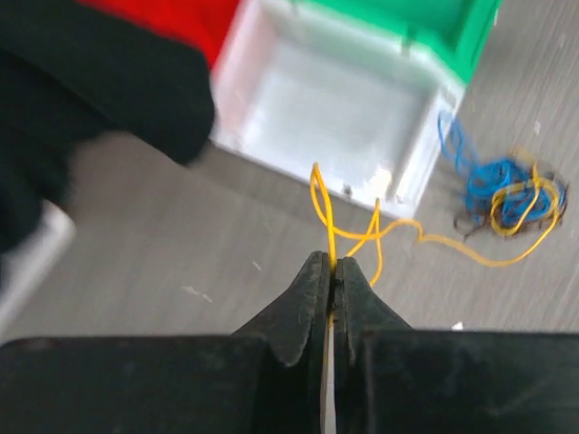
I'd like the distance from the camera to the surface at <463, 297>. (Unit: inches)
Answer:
Measured from the camera, the surface at <463, 297> is 15.4 inches away.
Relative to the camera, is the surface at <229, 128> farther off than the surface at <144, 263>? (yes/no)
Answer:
No.
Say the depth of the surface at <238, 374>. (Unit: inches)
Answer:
Seen from the camera, the surface at <238, 374> lies at a depth of 1.4 inches.
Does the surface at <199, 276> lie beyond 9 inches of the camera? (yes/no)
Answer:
Yes.
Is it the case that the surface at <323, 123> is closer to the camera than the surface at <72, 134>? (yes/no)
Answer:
No.
